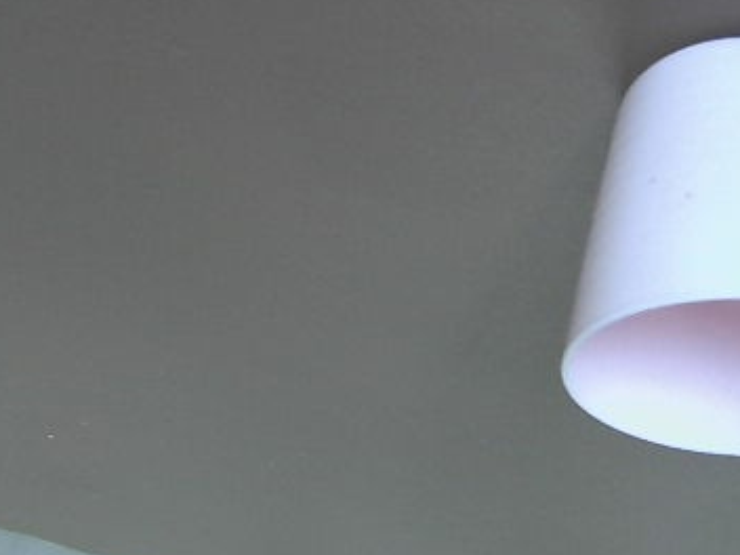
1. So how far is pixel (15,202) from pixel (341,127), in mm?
139 mm
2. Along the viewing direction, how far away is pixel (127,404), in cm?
50.7 cm
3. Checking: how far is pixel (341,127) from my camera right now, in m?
0.292 m
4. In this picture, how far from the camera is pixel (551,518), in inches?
21.8 in
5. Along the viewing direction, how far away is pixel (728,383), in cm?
23.2 cm
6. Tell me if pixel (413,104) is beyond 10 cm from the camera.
yes
